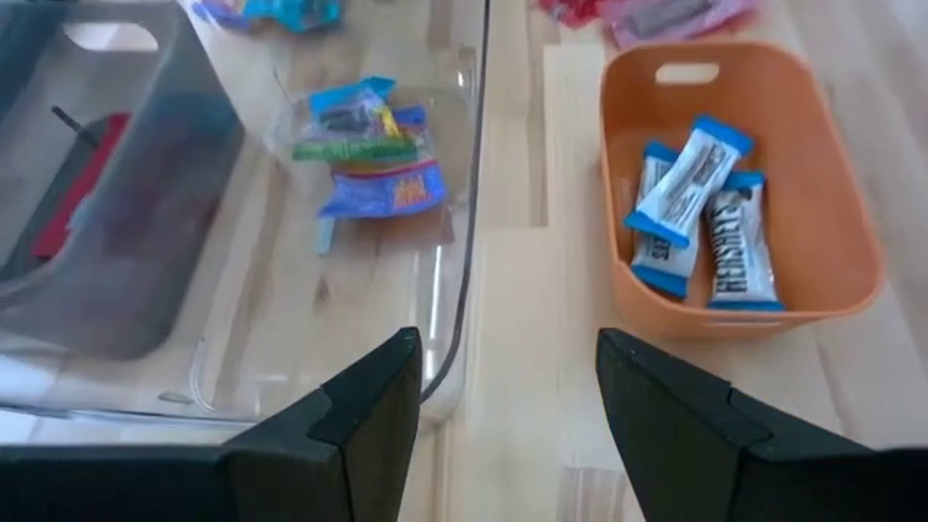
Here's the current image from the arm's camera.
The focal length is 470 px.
Is the orange tray seen at column 856, row 248 sitting left or right of the fingertips? Reply in plain English.
With respect to the fingers, the orange tray seen at column 856, row 248 is located on the right.
how far do the fingers have to go forward to get to the orange tray seen at column 856, row 248
Reply in plain English.
Depth-wise, along the approach, the orange tray seen at column 856, row 248 lies in front of the fingers by 93 mm.
